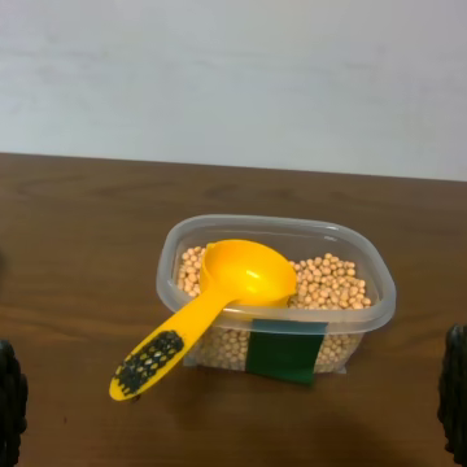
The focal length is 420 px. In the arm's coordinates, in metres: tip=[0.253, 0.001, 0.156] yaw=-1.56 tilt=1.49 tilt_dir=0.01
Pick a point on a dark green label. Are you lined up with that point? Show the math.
Dark green label: pixel (284, 353)
Spot straight below the gripper: below the image
Offset right in the image ~ 0.047 m
Offset up in the image ~ 0.137 m
Image right, in the arm's axes = (cos(yaw), sin(yaw)) = (cos(-1.56), sin(-1.56)) = (0.011, -1.000)
Image up, in the arm's axes = (-sin(yaw), cos(yaw)) = (1.000, 0.011)
Move = offset right * image right + offset up * image up = 0.047 * (0.011, -1.000) + 0.137 * (1.000, 0.011) = (0.138, -0.045) m
New position = tip + move = (0.253, 0.001) + (0.138, -0.045) = (0.391, -0.044) m
Distance to move = sqrt(0.138**2 + (-0.045)**2) = 0.145 m
Lined up (within 0.02 m)? 0.145 >= 0.02, so no
